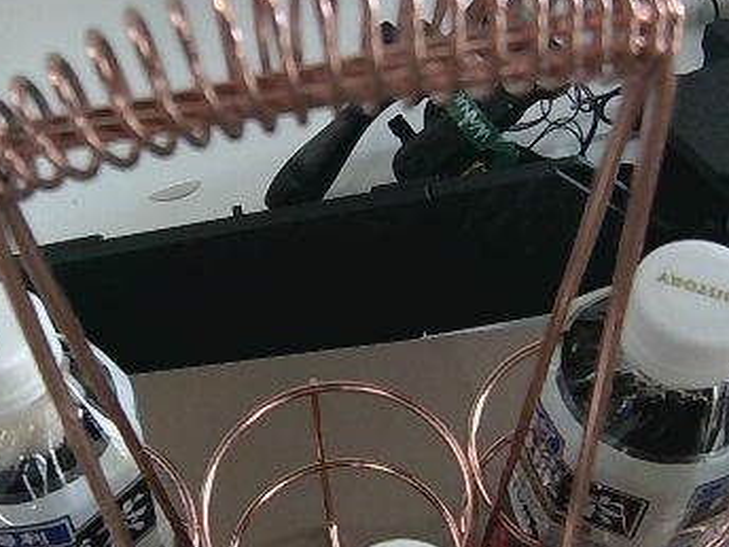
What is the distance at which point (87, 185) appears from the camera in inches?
28.49

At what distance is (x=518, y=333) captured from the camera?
50.1cm

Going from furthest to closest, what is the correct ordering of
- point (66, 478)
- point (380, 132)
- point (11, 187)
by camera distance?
point (380, 132)
point (66, 478)
point (11, 187)

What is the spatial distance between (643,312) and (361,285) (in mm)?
259

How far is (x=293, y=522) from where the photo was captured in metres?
0.43

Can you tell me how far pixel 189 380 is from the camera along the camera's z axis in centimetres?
48.2

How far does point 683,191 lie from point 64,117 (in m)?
0.43

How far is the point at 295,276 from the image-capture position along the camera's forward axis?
0.50m

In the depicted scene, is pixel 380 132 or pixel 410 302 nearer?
pixel 410 302

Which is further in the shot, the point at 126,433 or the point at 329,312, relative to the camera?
the point at 329,312

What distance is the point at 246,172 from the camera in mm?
727

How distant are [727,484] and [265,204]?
41.0cm

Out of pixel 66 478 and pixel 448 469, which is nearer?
pixel 66 478

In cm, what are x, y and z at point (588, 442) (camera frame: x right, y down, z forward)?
(5.2, 4.0, 23.4)

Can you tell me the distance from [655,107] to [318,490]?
302mm

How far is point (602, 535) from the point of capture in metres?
0.31

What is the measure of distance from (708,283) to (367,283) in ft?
0.85

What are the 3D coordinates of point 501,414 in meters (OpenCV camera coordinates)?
(0.063, 0.066, 0.461)

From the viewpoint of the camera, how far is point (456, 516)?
425 millimetres

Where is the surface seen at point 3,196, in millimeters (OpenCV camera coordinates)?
(-57, -12, 152)

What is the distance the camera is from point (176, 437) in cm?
45.8

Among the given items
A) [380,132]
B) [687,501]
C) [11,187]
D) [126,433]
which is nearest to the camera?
[11,187]

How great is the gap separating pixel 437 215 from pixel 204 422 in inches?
6.01
